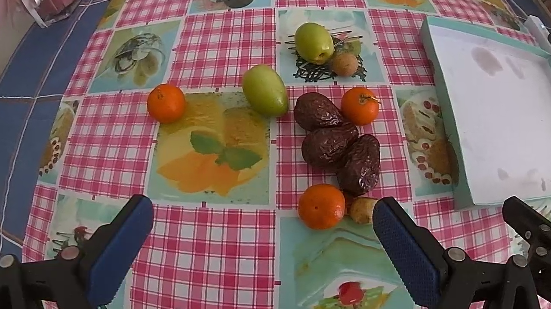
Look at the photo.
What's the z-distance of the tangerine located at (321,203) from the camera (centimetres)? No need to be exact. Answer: ~18 centimetres
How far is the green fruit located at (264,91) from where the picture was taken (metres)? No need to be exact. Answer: ~0.23 metres
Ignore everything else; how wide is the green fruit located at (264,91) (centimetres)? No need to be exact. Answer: ~4 centimetres
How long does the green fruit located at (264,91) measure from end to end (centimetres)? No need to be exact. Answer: ~5 centimetres
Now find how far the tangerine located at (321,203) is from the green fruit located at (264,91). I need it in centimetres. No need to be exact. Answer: ~11 centimetres
